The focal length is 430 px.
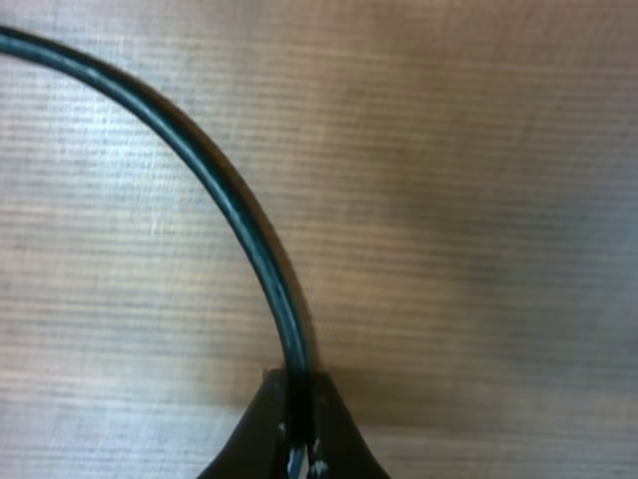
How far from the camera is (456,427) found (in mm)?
104

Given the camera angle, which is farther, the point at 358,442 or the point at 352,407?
the point at 352,407

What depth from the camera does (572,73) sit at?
9.1cm

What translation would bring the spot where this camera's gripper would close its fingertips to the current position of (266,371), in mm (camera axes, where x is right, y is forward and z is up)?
(-8, 6, 3)

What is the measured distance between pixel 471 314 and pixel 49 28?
0.364 feet

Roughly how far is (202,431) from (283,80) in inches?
3.30

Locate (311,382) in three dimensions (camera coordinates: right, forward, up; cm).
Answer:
(-0.2, 9.8, -3.2)

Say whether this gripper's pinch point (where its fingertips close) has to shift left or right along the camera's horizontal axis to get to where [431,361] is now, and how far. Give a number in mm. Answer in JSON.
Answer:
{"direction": "right", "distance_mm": 31}

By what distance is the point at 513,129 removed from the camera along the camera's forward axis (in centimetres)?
9.3

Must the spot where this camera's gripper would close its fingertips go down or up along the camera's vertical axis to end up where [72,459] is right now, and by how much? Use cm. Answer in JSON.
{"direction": "down", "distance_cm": 2.1}

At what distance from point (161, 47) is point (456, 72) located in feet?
0.204

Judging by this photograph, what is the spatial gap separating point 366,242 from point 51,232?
7.2 centimetres

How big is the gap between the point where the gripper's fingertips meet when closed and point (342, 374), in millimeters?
12

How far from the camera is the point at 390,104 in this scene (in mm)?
92

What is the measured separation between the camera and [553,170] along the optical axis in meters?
0.094

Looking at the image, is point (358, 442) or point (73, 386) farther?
point (73, 386)

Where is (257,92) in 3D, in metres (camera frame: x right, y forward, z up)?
(-0.013, 0.091, 0.031)

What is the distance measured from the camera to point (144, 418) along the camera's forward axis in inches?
4.04

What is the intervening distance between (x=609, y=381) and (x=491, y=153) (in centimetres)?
6.0

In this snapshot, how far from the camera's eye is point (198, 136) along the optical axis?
3.64 inches

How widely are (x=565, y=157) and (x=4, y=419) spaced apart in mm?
145

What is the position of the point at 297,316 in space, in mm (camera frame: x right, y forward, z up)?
(-5, 97, -17)

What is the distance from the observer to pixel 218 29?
0.292ft

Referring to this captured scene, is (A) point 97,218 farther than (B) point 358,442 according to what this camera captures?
Yes

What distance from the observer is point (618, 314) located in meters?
0.099
